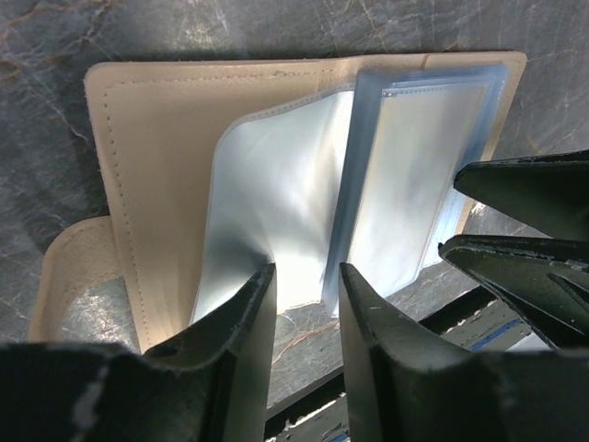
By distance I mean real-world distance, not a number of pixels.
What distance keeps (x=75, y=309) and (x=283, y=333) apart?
9.1cm

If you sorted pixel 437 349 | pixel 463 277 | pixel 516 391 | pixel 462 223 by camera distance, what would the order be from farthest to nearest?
pixel 463 277 > pixel 462 223 > pixel 437 349 > pixel 516 391

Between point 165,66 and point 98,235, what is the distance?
4.9 centimetres

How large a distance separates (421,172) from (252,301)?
0.09 meters

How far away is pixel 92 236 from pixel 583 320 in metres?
0.16

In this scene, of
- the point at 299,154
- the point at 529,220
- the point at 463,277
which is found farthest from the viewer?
the point at 463,277

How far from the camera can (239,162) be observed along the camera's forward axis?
0.12 meters

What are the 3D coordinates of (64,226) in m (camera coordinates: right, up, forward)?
(-0.060, -0.001, 0.106)

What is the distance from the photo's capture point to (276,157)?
4.82 inches

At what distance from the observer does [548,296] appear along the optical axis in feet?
0.45

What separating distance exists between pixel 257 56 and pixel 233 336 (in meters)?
0.07

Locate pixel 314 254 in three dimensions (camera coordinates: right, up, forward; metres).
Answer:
(0.008, -0.013, 0.157)

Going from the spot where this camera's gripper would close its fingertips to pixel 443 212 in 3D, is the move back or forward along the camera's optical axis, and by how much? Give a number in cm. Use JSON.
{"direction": "forward", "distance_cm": 3.1}

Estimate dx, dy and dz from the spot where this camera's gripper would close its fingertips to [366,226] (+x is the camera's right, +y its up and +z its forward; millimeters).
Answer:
(24, 17, 6)

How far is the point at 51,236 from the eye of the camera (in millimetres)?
106

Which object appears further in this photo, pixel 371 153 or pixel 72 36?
pixel 371 153

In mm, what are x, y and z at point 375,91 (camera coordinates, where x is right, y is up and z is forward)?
(25, 41, 124)

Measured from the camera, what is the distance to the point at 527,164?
148mm

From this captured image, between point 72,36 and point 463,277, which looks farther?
point 463,277

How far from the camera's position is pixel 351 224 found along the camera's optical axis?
15.0cm

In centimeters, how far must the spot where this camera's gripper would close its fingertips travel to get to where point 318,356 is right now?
8.4

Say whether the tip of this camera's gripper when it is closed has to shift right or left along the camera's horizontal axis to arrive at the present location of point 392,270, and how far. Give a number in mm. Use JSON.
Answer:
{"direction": "right", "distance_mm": 42}

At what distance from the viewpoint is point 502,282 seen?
0.463 feet

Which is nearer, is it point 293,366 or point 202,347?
point 202,347

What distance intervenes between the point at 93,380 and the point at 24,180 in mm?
82

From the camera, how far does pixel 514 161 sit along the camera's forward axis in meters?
0.15

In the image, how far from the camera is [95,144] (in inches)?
3.89
